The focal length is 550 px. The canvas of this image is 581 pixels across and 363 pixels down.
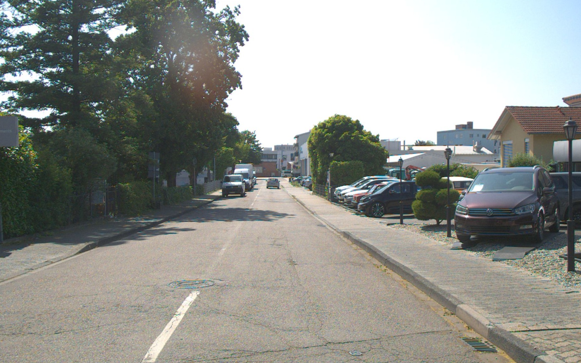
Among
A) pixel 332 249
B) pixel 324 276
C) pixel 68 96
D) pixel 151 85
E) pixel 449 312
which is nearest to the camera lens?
pixel 449 312

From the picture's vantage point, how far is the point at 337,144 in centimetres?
4232

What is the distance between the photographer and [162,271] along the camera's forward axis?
9311 millimetres

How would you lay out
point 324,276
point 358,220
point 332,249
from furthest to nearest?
1. point 358,220
2. point 332,249
3. point 324,276

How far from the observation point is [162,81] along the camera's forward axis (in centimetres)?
3133

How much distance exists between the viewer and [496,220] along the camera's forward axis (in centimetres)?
1145

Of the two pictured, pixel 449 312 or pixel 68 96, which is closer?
pixel 449 312

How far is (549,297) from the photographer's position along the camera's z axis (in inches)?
274

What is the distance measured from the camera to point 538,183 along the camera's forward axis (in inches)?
490

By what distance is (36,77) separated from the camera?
24.5 metres

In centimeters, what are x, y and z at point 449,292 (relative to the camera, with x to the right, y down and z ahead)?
(213, 142, 732)

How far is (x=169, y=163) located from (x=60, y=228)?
16.3 m

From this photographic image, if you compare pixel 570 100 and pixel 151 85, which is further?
pixel 570 100

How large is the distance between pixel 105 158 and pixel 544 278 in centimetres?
1614

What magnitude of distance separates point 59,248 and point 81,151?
23.2 ft

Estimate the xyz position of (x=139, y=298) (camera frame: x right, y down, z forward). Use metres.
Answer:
(-1.99, 1.47, 7.27)

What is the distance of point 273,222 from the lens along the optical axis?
2176cm

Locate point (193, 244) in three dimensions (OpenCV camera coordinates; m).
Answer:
(-2.39, 1.49, 13.59)

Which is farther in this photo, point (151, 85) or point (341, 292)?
point (151, 85)

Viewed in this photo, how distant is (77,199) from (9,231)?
18.9 feet

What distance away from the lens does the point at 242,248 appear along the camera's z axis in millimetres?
12741

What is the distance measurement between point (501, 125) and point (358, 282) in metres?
40.8

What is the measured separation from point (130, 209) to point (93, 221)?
538cm
